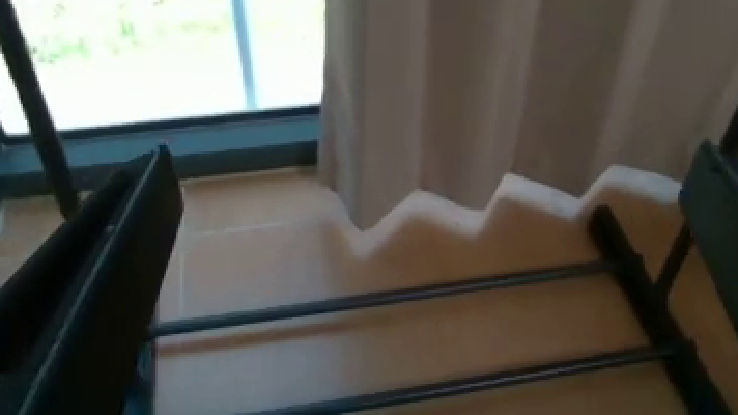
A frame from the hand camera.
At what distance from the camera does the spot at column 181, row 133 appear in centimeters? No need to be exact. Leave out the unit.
127

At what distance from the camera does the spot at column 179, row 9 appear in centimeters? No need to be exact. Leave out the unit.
115

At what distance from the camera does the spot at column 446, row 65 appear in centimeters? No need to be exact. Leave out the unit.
101

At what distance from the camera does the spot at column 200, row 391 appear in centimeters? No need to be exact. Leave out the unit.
95

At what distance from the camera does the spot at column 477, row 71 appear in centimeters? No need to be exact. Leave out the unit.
99

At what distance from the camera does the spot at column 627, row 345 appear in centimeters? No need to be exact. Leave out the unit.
100

